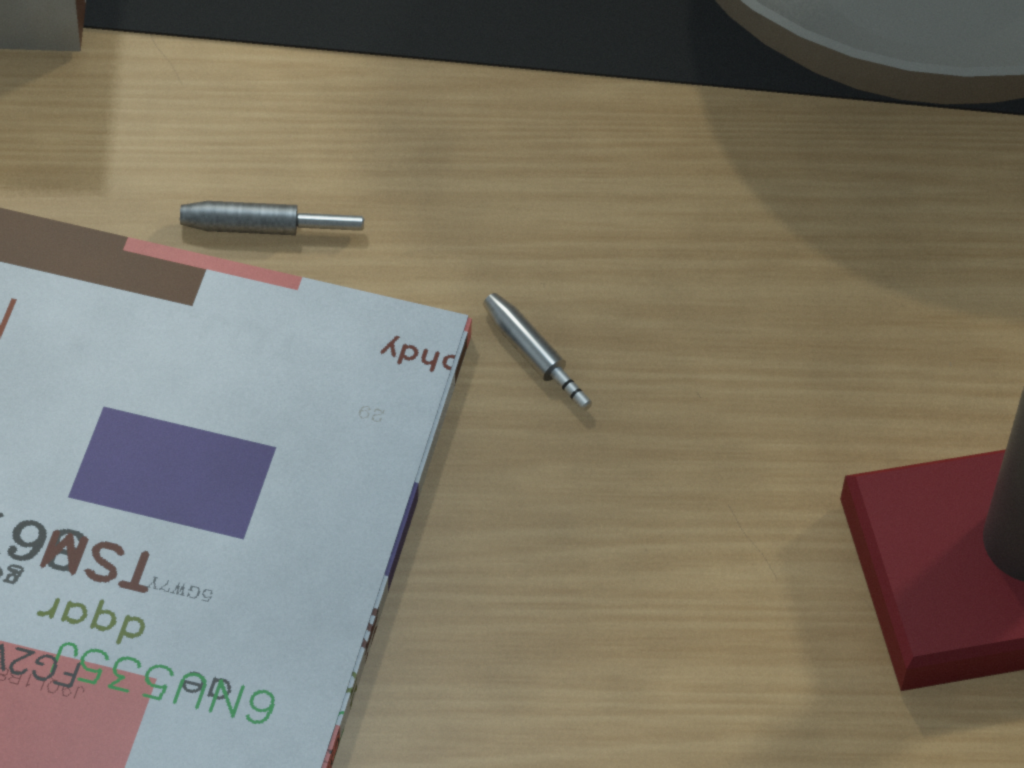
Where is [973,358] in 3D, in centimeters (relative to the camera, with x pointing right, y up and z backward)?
(12.1, 0.7, -89.8)

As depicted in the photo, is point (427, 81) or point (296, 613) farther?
point (427, 81)

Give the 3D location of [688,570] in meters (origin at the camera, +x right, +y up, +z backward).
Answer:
(0.044, -0.047, -0.858)

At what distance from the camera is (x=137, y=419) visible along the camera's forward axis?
0.867m

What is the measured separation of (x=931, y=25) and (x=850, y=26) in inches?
0.90

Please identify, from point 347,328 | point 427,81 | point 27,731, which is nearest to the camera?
point 27,731

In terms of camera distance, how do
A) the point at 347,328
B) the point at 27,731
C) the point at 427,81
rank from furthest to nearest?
the point at 427,81 → the point at 347,328 → the point at 27,731

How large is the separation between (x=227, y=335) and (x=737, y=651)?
155 millimetres

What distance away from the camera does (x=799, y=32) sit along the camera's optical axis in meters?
0.890

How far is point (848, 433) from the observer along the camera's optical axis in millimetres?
883

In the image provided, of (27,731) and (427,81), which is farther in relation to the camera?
(427,81)

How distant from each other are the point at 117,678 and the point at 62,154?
168mm

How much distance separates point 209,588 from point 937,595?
0.584 ft

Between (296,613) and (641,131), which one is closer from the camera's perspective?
(296,613)

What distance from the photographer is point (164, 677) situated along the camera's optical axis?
0.825 m

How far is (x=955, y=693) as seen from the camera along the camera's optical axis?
841 millimetres

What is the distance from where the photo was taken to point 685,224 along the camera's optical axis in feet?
3.017

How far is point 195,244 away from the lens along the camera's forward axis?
910 millimetres

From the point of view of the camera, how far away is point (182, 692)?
823 mm

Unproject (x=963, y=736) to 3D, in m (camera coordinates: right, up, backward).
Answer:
(0.110, -0.086, -0.835)

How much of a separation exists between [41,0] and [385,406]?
6.07 inches

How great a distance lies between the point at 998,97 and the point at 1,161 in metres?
0.266

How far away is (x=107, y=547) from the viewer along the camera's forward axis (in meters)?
0.845
